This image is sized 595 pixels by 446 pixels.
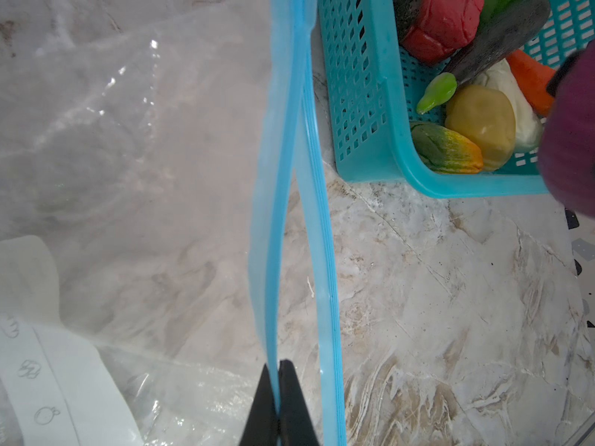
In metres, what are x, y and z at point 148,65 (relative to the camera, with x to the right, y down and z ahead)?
(-0.114, -0.111, 0.187)

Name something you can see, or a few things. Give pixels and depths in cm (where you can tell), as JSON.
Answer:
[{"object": "teal mesh plastic basket", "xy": [356, 77]}, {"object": "red pepper", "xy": [441, 23], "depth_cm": 27.8}, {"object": "large clear crinkly zip-top bag", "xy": [97, 154]}, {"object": "dark aubergine", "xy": [499, 38], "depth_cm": 28.8}, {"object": "eggplant", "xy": [437, 92], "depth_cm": 29.5}, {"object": "orange carrot", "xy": [530, 81], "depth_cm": 33.5}]

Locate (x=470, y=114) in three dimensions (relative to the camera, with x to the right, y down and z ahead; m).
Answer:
(0.187, -0.110, 0.297)

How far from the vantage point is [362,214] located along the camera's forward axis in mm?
263

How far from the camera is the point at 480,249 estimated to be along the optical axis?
344 millimetres

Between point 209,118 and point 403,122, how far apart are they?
0.144 meters

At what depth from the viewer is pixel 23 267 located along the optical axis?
13.9 centimetres

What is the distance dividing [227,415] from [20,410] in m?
0.127

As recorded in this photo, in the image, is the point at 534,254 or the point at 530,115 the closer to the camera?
the point at 530,115

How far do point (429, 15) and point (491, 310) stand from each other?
32.9 centimetres

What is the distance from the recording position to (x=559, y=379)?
398 millimetres

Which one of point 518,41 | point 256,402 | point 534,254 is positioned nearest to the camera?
point 256,402

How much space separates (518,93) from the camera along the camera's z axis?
1.079ft

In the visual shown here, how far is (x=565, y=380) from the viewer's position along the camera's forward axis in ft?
1.327

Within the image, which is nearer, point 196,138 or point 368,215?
point 196,138

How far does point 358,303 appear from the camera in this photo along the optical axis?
0.818 feet

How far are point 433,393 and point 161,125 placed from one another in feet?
1.195

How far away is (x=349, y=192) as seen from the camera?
25.9 cm
